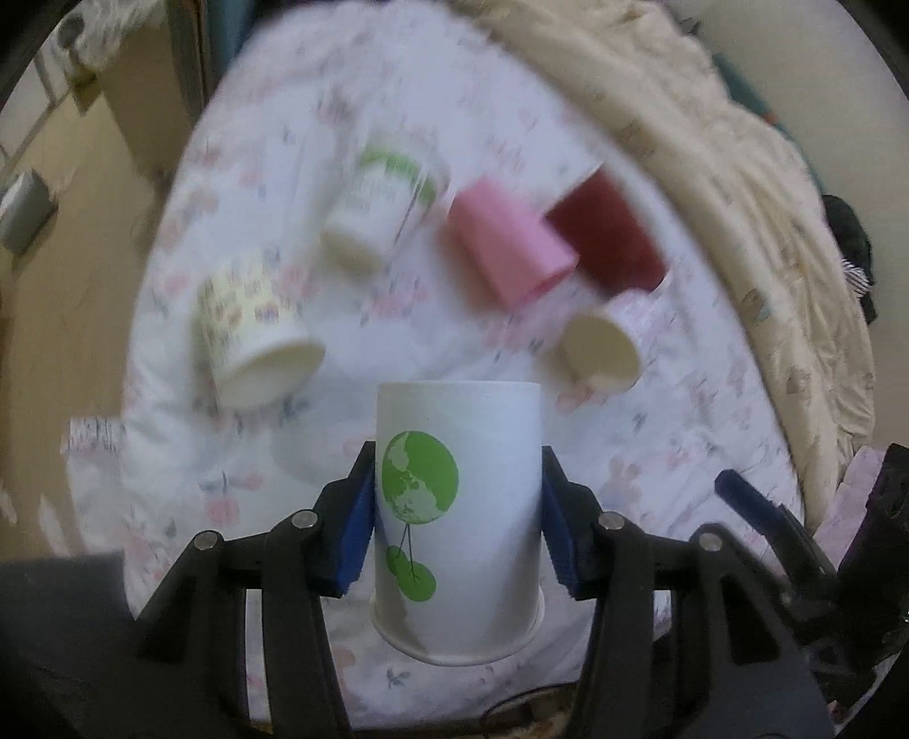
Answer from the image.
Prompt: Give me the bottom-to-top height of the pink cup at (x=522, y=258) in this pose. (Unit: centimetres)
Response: It's 5.5 cm tall.

